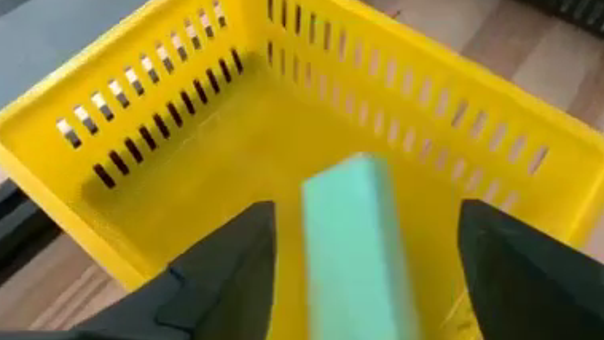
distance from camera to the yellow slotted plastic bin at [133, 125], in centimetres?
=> From where the picture was taken, the yellow slotted plastic bin at [133, 125] is about 19.0 cm away.
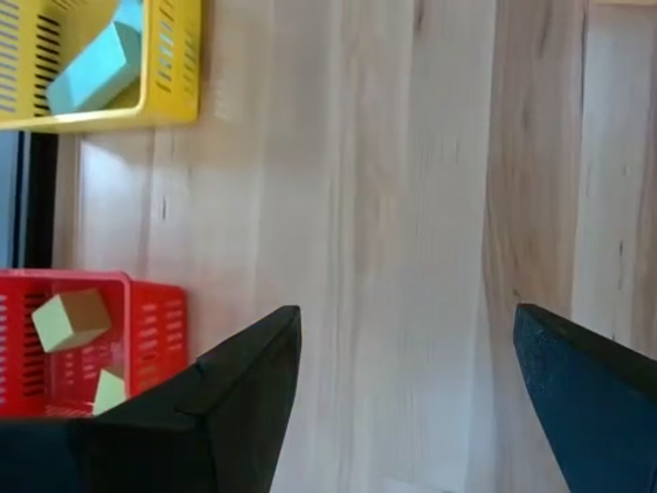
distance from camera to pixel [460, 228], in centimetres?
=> From where the picture was taken, pixel [460, 228] is about 22.6 cm away.
